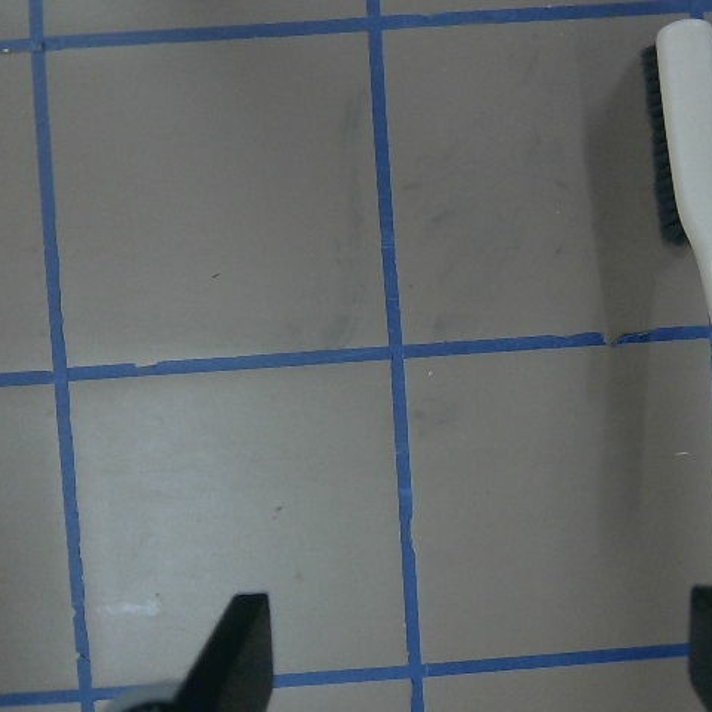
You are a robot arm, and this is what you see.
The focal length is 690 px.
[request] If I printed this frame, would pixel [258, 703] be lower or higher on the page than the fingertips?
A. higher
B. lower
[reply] B.
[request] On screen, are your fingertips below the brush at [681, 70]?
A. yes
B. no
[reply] A.
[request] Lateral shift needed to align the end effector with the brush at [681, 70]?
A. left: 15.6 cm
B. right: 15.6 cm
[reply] B.
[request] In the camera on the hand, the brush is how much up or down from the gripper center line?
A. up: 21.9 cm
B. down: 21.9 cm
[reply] A.
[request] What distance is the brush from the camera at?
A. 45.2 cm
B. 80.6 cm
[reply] A.
